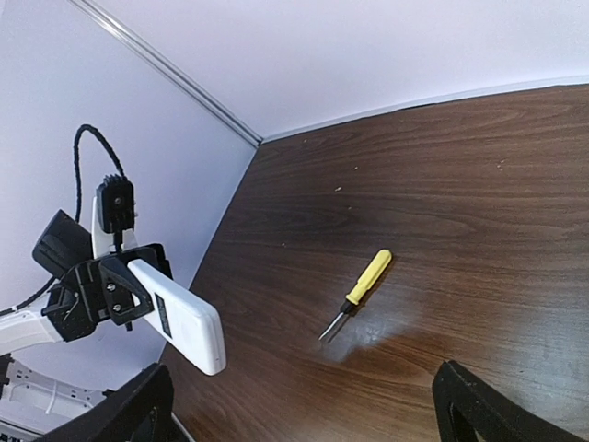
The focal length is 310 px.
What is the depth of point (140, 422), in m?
0.069
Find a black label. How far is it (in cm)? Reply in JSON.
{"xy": [160, 301], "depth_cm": 21.6}
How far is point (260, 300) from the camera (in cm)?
53.1
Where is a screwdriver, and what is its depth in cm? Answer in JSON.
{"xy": [375, 269], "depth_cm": 39.4}
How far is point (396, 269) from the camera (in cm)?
39.0
